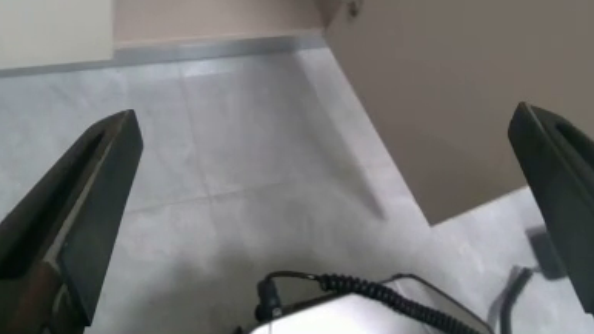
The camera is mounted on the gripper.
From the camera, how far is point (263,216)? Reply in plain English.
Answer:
Point (263,216) has a depth from the camera of 85.5 cm.
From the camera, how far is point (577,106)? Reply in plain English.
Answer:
Point (577,106) has a depth from the camera of 50.0 cm.
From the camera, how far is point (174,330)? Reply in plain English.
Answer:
Point (174,330) has a depth from the camera of 75.4 cm.
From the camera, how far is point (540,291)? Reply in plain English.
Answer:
Point (540,291) has a depth from the camera of 96.9 cm.
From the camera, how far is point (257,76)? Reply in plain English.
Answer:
Point (257,76) has a depth from the camera of 94.1 cm.
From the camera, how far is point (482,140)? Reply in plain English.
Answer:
Point (482,140) has a depth from the camera of 62.1 cm.
